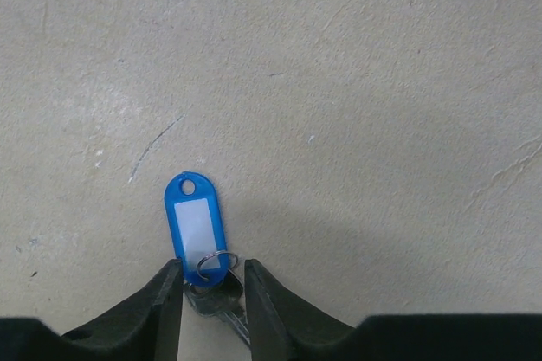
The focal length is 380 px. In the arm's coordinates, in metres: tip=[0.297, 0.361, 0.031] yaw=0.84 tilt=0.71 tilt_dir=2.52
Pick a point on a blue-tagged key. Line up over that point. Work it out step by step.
Blue-tagged key: pixel (190, 195)
Going straight down, the gripper lands at: (216, 259)
Gap right in the image ≈ -0.011 m
Gap up in the image ≈ 0.026 m
Image right, in the arm's axes = (cos(yaw), sin(yaw)) = (cos(0.84), sin(0.84)) = (0.667, 0.745)
Image up, in the arm's axes = (-sin(yaw), cos(yaw)) = (-0.745, 0.667)
Move = gap right × image right + gap up × image up = -0.011 × (0.667, 0.745) + 0.026 × (-0.745, 0.667) = (-0.027, 0.009) m
Goal = tip + move = (0.297, 0.361) + (-0.027, 0.009) = (0.270, 0.370) m
Distance to move = √((-0.027)² + 0.009²) = 0.028 m
Lined up already (within 0.02 m)? 0.028 ≥ 0.02, so no
